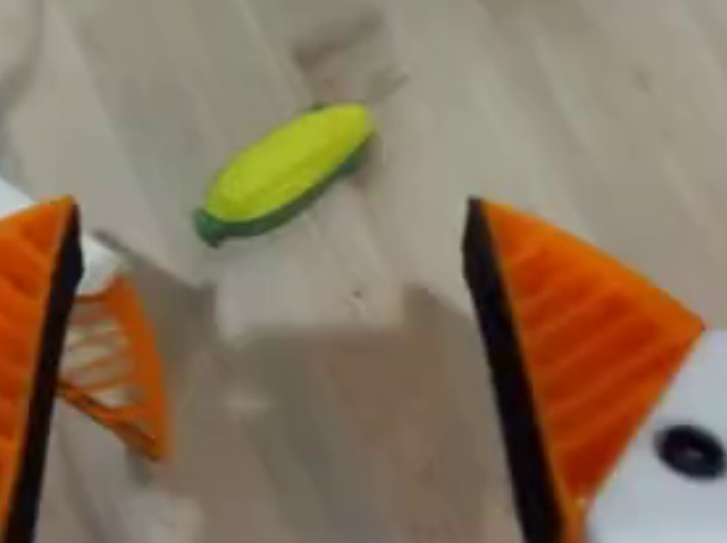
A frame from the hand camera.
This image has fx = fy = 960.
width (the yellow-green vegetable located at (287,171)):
3.6 centimetres
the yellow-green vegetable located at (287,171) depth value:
42.1 centimetres
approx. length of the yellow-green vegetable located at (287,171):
9.6 centimetres
